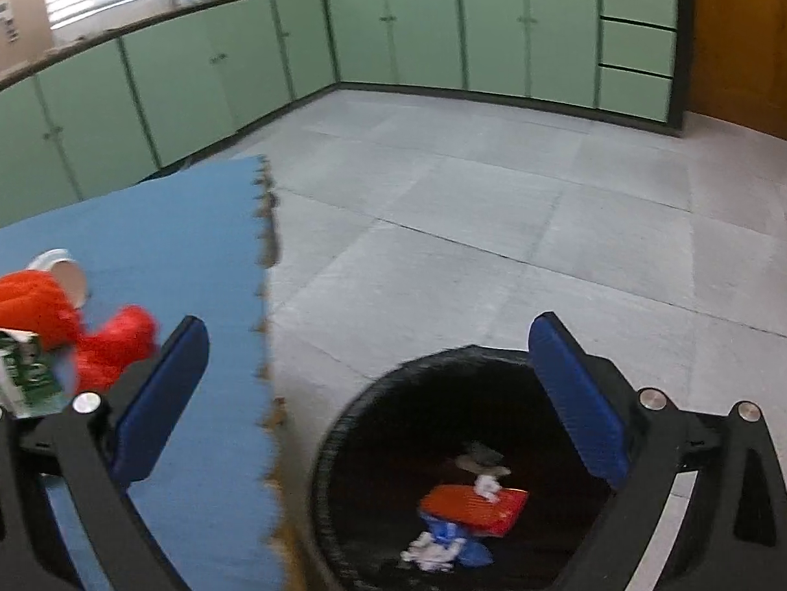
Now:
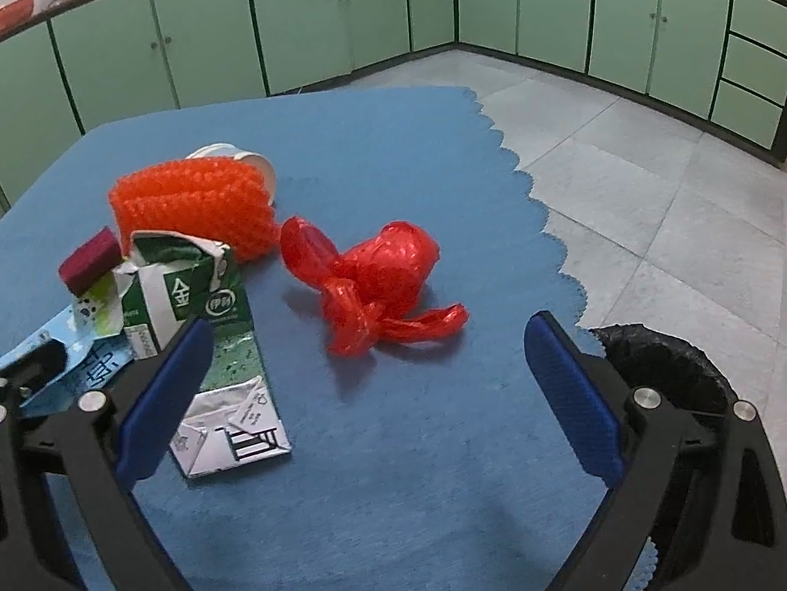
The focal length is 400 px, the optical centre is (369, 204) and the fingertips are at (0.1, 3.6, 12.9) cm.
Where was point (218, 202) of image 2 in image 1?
[28, 304]
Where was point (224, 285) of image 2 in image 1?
[36, 360]
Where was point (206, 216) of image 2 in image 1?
[23, 314]
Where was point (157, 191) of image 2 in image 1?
out of view
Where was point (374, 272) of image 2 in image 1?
[105, 345]
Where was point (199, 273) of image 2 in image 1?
[16, 354]
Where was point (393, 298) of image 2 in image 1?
[120, 361]
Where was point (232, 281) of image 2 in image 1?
[41, 357]
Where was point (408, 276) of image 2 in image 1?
[126, 345]
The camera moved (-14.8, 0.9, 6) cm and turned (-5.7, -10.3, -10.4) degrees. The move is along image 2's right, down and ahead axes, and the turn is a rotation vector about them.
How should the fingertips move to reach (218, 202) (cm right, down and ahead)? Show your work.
Match in image 1: (28, 304)
Lens distortion: too large to triangulate
Estimated depth ≈ 21.1 cm
Right of the camera ≈ -8.3 cm
Down from the camera ≈ -0.1 cm
Offset = (right, down, depth) − fingertips = (-8.3, -0.1, 21.1) − (0.1, 3.6, 12.9) = (-8.4, -3.7, 8.2) cm
Would closing now pinch that exact spot? no
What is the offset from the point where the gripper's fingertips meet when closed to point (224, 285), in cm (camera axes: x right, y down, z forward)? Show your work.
Match in image 1: (36, 360)
Lens distortion: too large to triangulate
Estimated depth ≈ 19.0 cm
Right of the camera ≈ -7.3 cm
Down from the camera ≈ 4.1 cm
Offset = (right, down, depth) − fingertips = (-7.3, 4.1, 19.0) − (0.1, 3.6, 12.9) = (-7.4, 0.5, 6.1) cm
Would closing now pinch that exact spot? no
